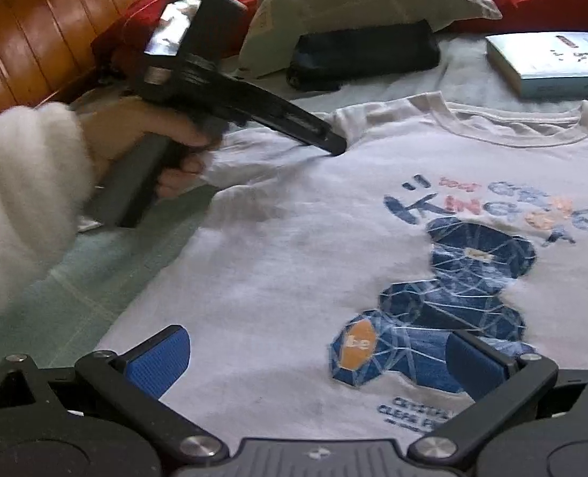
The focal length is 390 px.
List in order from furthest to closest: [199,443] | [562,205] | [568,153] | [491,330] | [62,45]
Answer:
1. [62,45]
2. [568,153]
3. [562,205]
4. [491,330]
5. [199,443]

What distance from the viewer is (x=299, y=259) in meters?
0.254

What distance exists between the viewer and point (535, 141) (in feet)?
0.932

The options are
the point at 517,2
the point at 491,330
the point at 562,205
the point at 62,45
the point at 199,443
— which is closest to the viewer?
the point at 199,443

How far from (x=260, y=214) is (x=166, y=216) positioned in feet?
0.328

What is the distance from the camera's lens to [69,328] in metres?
0.270

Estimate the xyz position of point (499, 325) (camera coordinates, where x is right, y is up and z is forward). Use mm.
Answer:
(102, -44, 177)

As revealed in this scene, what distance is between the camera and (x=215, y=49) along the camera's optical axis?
24.4 centimetres

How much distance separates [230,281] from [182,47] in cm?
15.7

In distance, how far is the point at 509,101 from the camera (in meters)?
0.359

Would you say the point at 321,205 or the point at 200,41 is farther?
the point at 321,205

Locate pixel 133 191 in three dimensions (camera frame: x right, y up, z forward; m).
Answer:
(-0.114, 0.033, 0.266)

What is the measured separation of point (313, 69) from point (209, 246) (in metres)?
0.333

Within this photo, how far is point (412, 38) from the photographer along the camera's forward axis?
1.601 feet

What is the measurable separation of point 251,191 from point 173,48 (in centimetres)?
12.8

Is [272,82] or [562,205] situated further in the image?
[272,82]

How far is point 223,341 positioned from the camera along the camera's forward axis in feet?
0.719

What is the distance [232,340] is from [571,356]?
0.585 ft

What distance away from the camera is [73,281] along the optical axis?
31.5 cm

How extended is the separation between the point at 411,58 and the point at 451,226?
0.343 metres

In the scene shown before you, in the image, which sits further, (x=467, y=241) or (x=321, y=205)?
(x=321, y=205)

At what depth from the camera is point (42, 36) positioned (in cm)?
97.1

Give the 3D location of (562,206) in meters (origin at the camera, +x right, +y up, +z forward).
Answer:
(0.174, 0.021, 0.217)
